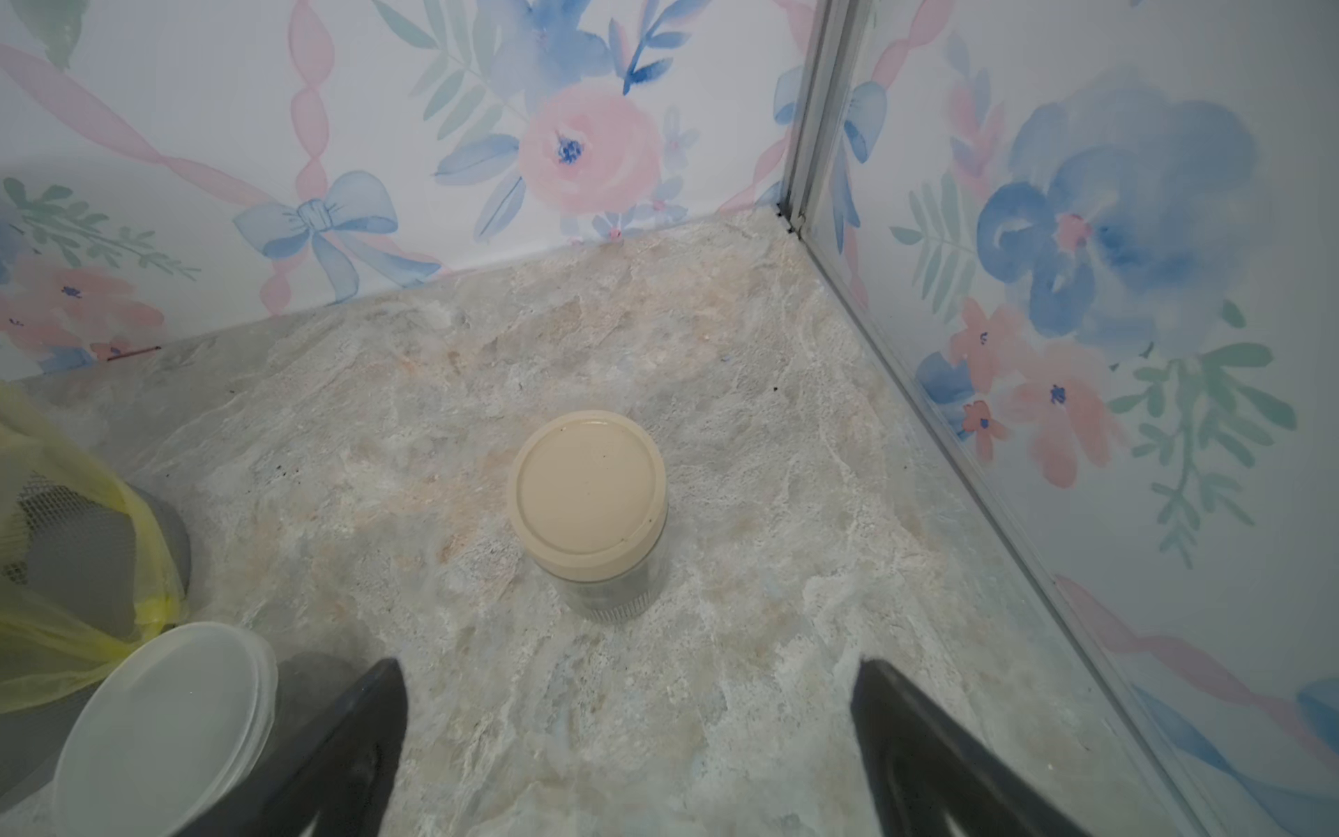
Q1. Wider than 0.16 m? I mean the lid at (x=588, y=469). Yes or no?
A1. no

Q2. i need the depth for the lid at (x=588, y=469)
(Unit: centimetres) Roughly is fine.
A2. 24

